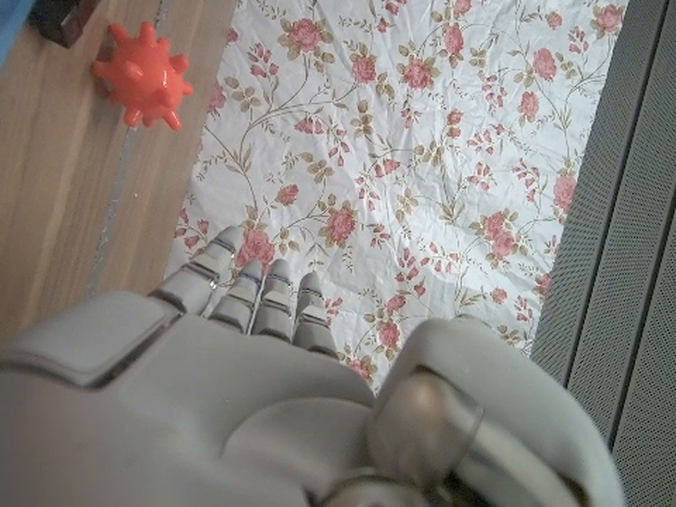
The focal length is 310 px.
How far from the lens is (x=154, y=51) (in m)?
0.21

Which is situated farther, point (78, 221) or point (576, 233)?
point (576, 233)

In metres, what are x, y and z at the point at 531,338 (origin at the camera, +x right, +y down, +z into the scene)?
(0.438, 0.183, 0.772)

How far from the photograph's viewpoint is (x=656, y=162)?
4.572 ft

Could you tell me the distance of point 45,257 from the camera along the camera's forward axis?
0.20m

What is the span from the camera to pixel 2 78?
0.14m

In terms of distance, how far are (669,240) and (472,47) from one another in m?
1.11

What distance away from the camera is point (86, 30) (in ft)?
0.61

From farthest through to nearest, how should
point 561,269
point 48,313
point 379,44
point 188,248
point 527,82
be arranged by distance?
1. point 561,269
2. point 527,82
3. point 379,44
4. point 188,248
5. point 48,313

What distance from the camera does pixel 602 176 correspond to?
4.693 feet

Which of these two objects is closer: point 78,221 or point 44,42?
point 44,42

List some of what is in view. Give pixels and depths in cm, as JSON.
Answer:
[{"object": "ball", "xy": [141, 75], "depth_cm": 20.5}]

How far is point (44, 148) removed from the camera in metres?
0.17

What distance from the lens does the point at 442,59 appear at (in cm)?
68.7

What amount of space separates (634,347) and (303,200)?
132.3cm

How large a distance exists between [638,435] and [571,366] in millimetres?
249

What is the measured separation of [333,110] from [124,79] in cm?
46.1

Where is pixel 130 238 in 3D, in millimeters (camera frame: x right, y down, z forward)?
(-239, -16, 334)
